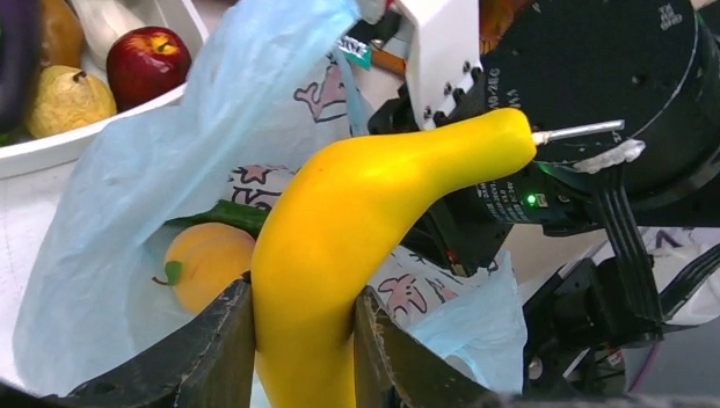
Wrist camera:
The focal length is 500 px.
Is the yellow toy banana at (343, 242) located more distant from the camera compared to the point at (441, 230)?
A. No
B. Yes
A
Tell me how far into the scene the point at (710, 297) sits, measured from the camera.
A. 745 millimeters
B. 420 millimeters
B
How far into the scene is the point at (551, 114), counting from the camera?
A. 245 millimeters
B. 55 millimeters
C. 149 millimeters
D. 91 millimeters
C
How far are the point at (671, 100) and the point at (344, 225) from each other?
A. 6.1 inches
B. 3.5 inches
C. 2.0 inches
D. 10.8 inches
B
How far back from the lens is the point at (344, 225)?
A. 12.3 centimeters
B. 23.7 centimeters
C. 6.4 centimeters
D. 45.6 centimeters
A
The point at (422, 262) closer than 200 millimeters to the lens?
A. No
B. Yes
A
